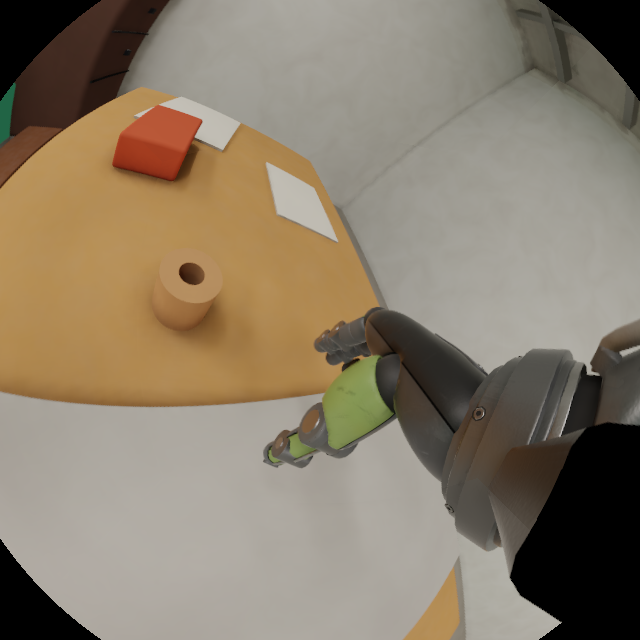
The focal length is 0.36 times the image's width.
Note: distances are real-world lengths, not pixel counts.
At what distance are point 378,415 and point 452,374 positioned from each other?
0.111ft

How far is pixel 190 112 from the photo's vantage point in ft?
1.47

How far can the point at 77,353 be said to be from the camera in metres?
0.13

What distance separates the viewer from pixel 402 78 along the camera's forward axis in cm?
148.9

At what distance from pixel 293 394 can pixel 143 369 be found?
0.18m

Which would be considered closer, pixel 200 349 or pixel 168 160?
pixel 200 349

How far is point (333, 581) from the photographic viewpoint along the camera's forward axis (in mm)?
153

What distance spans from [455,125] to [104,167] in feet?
11.92

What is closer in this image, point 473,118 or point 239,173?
point 239,173

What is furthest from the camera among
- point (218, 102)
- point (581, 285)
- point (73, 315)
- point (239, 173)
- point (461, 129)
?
point (461, 129)

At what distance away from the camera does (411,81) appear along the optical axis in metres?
1.52

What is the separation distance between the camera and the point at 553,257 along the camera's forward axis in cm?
130.6

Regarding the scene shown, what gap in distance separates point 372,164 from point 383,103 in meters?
0.93

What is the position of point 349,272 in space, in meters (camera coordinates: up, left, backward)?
(0.119, -0.074, -0.576)

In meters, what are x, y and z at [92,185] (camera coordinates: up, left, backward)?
(0.202, 0.341, -0.186)

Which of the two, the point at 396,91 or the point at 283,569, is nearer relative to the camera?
the point at 283,569

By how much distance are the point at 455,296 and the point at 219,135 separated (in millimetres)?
2289

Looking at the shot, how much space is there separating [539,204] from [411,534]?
273.6cm

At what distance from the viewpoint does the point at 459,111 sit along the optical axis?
6.060 feet

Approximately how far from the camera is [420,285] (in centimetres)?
234.5

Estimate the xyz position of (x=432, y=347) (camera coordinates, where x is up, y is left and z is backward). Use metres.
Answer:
(-0.010, -0.041, -0.078)

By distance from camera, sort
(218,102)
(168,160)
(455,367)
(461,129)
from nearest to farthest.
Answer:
(455,367) < (168,160) < (218,102) < (461,129)

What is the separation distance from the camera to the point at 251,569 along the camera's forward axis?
12.4 centimetres
